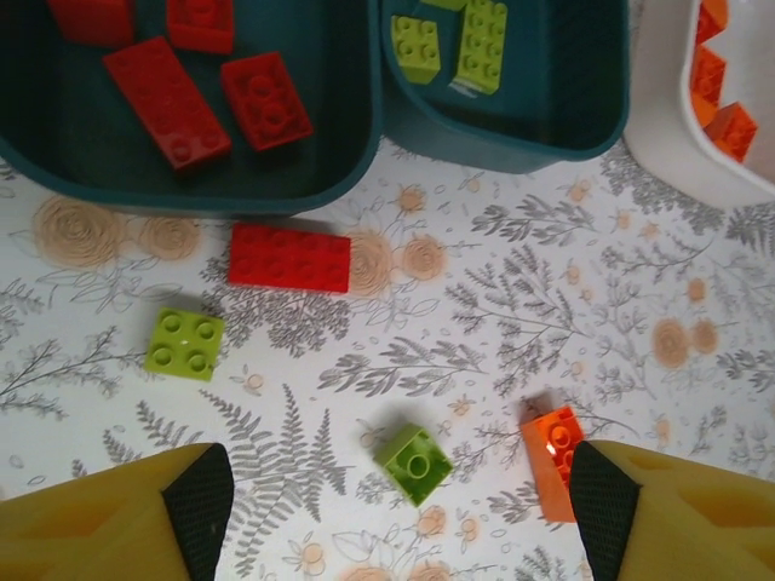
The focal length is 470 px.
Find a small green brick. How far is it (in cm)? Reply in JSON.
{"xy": [184, 347], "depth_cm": 22.8}
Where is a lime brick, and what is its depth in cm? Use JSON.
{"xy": [482, 39], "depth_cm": 32.1}
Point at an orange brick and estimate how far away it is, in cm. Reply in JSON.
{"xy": [552, 436], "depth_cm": 29.8}
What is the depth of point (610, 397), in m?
0.344
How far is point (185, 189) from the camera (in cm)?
25.1
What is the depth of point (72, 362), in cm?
22.7
